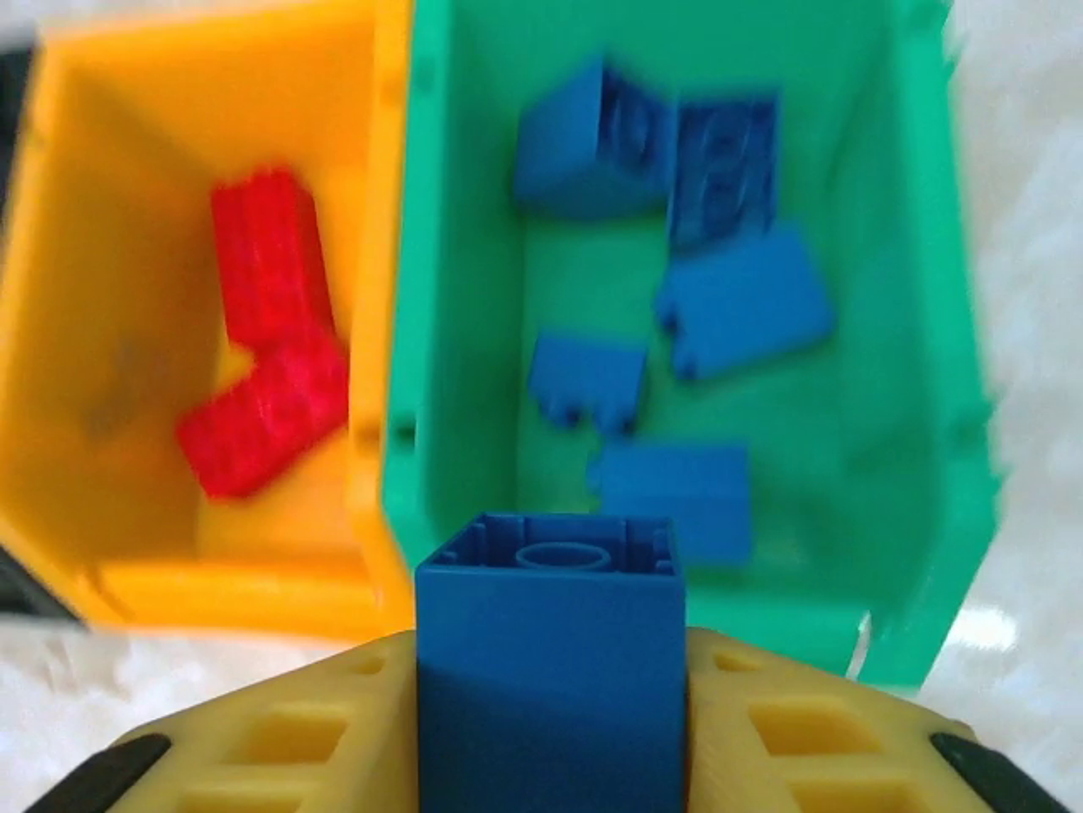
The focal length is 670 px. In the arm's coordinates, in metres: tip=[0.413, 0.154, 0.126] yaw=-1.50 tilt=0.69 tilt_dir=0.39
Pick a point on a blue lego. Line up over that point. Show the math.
Blue lego: pixel (550, 652)
Spot straight below the gripper: (546, 665)
Error right in the picture ≈ 0.004 m
Error up in the picture ≈ 0.005 m
Picture right, in the arm's axes = (cos(yaw), sin(yaw)) = (cos(-1.50), sin(-1.50)) = (0.071, -0.997)
Picture up, in the arm's axes = (-sin(yaw), cos(yaw)) = (0.997, 0.071)
Move = error right · picture right + error up · picture up = 0.004 · (0.071, -0.997) + 0.005 · (0.997, 0.071) = (0.005, -0.004) m
Target = tip + move = (0.413, 0.154) + (0.005, -0.004) = (0.418, 0.150) m
Length of the move = √(0.005² + (-0.004)²) = 0.006 m
Lined up before the move (within 0.02 m)? 0.006 < 0.02, so yes
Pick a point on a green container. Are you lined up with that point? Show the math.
Green container: pixel (454, 256)
Spot straight below the gripper: (546, 665)
Error right in the picture ≈ -0.035 m
Error up in the picture ≈ 0.087 m
Picture right, in the arm's axes = (cos(yaw), sin(yaw)) = (cos(-1.50), sin(-1.50)) = (0.071, -0.997)
Picture up, in the arm's axes = (-sin(yaw), cos(yaw)) = (0.997, 0.071)
Move = error right · picture right + error up · picture up = -0.035 · (0.071, -0.997) + 0.087 · (0.997, 0.071) = (0.084, 0.041) m
Target = tip + move = (0.413, 0.154) + (0.084, 0.041) = (0.497, 0.195) m
Length of the move = √(0.084² + 0.041²) = 0.093 m
Lined up (within 0.02 m)? 0.093 ≥ 0.02, so no
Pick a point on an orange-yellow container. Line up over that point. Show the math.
Orange-yellow container: pixel (102, 204)
Spot straight below the gripper: (546, 665)
Error right in the picture ≈ -0.155 m
Error up in the picture ≈ 0.121 m
Picture right, in the arm's axes = (cos(yaw), sin(yaw)) = (cos(-1.50), sin(-1.50)) = (0.071, -0.997)
Picture up, in the arm's axes = (-sin(yaw), cos(yaw)) = (0.997, 0.071)
Move = error right · picture right + error up · picture up = -0.155 · (0.071, -0.997) + 0.121 · (0.997, 0.071) = (0.110, 0.163) m
Target = tip + move = (0.413, 0.154) + (0.110, 0.163) = (0.523, 0.317) m
Length of the move = √(0.110² + 0.163²) = 0.197 m
Lined up before the move (within 0.02 m)? 0.197 ≥ 0.02, so no
